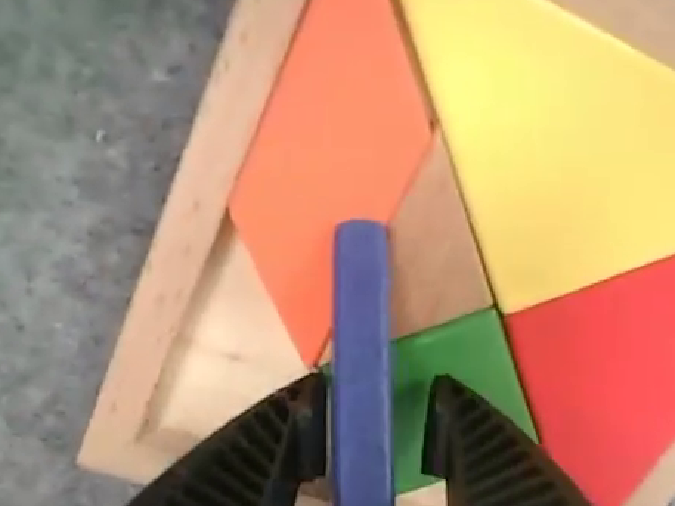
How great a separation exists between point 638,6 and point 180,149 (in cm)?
7.9

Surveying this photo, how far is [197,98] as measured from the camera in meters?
0.115

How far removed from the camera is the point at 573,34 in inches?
4.21

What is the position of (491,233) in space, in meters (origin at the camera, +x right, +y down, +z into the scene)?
(0.027, -0.003, 0.118)

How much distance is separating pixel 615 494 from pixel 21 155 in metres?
0.139

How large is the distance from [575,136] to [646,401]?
2.40 inches

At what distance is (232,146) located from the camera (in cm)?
10.9

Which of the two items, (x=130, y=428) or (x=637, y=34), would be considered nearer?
(x=637, y=34)

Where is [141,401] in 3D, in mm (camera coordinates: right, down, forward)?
(-37, 28, 128)

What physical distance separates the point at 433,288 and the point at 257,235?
0.033 metres

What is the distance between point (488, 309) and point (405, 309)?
0.016 m

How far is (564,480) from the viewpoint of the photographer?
94 millimetres

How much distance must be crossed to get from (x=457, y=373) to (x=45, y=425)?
3.33 inches

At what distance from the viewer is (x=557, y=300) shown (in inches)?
4.90

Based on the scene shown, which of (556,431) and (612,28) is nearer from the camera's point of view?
(612,28)

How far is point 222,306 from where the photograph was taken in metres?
0.129

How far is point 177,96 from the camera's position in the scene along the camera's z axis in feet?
0.377

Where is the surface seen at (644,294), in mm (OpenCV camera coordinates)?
(58, 8, 126)

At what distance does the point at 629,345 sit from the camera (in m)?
0.130

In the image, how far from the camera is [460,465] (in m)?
0.099
